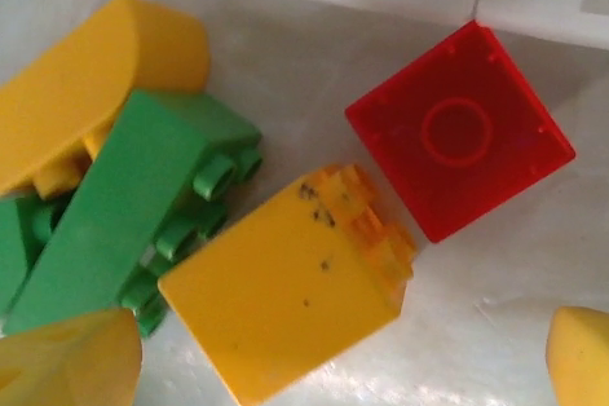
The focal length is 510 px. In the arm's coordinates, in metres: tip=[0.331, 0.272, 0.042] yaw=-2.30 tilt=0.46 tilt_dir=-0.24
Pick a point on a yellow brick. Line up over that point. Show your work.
Yellow brick: pixel (291, 298)
Spot straight below the gripper: (346, 330)
Offset right in the picture: about -0.011 m
Offset up in the picture: about 0.005 m
Picture right, in the arm's axes = (cos(yaw), sin(yaw)) = (cos(-2.30), sin(-2.30)) = (-0.666, -0.746)
Picture up, in the arm's axes = (-sin(yaw), cos(yaw)) = (0.746, -0.666)
Move = offset right * picture right + offset up * picture up = -0.011 * (-0.666, -0.746) + 0.005 * (0.746, -0.666) = (0.011, 0.005) m
Goal = tip + move = (0.331, 0.272) + (0.011, 0.005) = (0.342, 0.277) m
Distance to move = sqrt(0.011^2 + 0.005^2) = 0.012 m
Lined up to begin with (within 0.02 m)? 0.012 < 0.02, so yes
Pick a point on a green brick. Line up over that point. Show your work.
Green brick: pixel (123, 206)
Spot straight below the gripper: (346, 330)
Offset right in the picture: about -0.046 m
Offset up in the picture: about 0.022 m
Picture right, in the arm's axes = (cos(yaw), sin(yaw)) = (cos(-2.30), sin(-2.30)) = (-0.666, -0.746)
Picture up, in the arm's axes = (-sin(yaw), cos(yaw)) = (0.746, -0.666)
Move = offset right * picture right + offset up * picture up = -0.046 * (-0.666, -0.746) + 0.022 * (0.746, -0.666) = (0.047, 0.020) m
Goal = tip + move = (0.331, 0.272) + (0.047, 0.020) = (0.378, 0.292) m
Distance to move = sqrt(0.047^2 + 0.020^2) = 0.051 m
Lined up to begin with (within 0.02 m)? 0.051 >= 0.02, so no
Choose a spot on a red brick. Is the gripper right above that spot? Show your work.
Red brick: pixel (458, 129)
Spot straight below the gripper: (346, 330)
Offset right in the picture: about 0.020 m
Offset up in the picture: about 0.036 m
Picture right, in the arm's axes = (cos(yaw), sin(yaw)) = (cos(-2.30), sin(-2.30)) = (-0.666, -0.746)
Picture up, in the arm's axes = (-sin(yaw), cos(yaw)) = (0.746, -0.666)
Move = offset right * picture right + offset up * picture up = 0.020 * (-0.666, -0.746) + 0.036 * (0.746, -0.666) = (0.014, -0.039) m
Goal = tip + move = (0.331, 0.272) + (0.014, -0.039) = (0.345, 0.233) m
Distance to move = sqrt(0.014^2 + (-0.039)^2) = 0.041 m
Lined up (within 0.02 m)? 0.041 >= 0.02, so no
